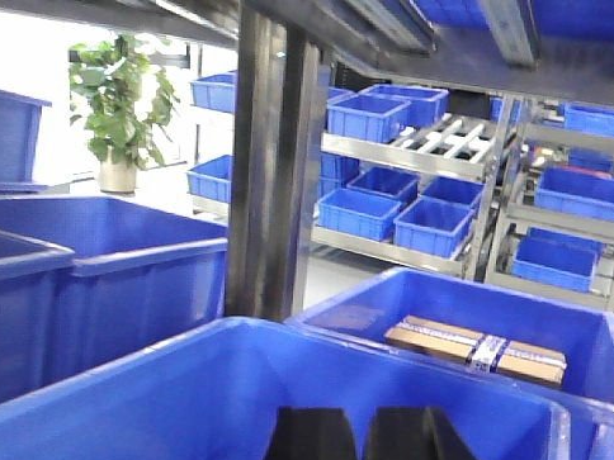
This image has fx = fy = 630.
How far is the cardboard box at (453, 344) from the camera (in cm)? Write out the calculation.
Actual size ≈ 25.0 cm
Edges: (391, 329), (564, 371)
Size in pixels = √((564 − 391)² + (371 − 329)²) = 178 px
Depth = focal length × actual size / size in pixels = 630 × 25.0 / 178 = 88.5 cm
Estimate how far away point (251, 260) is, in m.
0.90
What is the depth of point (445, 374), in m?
0.56
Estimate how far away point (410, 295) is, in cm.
103.2
